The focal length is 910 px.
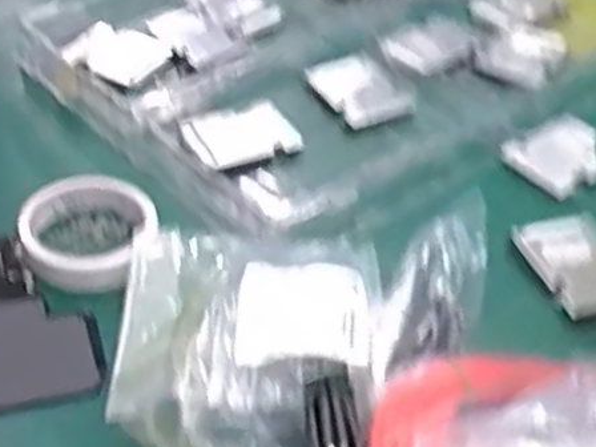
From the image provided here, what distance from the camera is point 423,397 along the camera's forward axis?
47.3 cm

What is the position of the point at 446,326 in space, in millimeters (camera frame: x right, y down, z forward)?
(85, 61, 546)

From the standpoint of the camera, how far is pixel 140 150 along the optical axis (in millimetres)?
695

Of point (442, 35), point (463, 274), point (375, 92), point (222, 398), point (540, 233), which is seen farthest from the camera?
point (442, 35)

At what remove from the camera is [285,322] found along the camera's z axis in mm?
502

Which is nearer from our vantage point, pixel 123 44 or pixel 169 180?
pixel 169 180

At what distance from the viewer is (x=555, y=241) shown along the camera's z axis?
2.146ft

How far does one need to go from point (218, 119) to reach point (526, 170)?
235mm

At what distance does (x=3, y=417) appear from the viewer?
1.635 ft

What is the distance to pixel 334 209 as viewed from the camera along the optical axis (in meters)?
0.624

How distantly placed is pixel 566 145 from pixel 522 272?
0.117 m

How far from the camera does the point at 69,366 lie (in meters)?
0.546

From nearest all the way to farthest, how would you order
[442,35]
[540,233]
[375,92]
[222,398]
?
[222,398]
[540,233]
[375,92]
[442,35]

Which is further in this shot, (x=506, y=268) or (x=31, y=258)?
(x=506, y=268)

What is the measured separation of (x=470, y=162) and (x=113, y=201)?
0.274 m

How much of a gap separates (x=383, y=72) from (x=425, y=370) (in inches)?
13.08

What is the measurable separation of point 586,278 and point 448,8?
1.074ft

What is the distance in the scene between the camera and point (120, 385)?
0.485 m

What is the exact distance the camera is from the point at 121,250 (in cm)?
58.5

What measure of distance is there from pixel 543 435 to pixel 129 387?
0.215 meters

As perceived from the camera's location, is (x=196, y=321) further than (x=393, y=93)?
No

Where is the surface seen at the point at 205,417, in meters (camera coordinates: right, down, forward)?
(-0.048, 0.101, 0.470)

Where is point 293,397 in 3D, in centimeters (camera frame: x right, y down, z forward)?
(-0.2, 9.2, 48.1)
